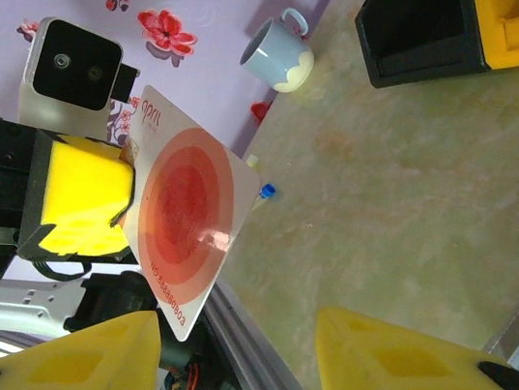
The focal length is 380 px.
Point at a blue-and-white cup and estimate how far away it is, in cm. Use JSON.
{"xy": [278, 57], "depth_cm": 57.3}
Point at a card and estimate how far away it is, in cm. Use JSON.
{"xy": [194, 193], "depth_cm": 11.2}
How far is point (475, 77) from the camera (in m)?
0.29
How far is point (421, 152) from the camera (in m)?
0.30
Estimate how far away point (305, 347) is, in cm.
30.9
